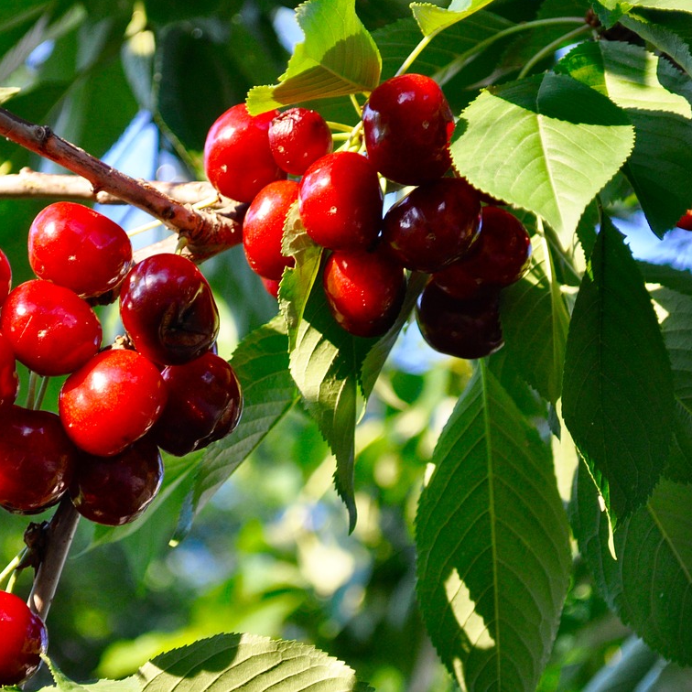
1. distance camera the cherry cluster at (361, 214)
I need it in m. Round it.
It's 0.29 m away.
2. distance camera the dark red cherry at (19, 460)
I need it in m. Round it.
It's 0.29 m away.
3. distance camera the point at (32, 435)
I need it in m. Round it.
It's 0.29 m away.
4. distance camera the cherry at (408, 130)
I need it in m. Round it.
It's 0.29 m away.
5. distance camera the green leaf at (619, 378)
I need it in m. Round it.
It's 0.29 m away.
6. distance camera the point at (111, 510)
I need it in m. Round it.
It's 0.30 m away.
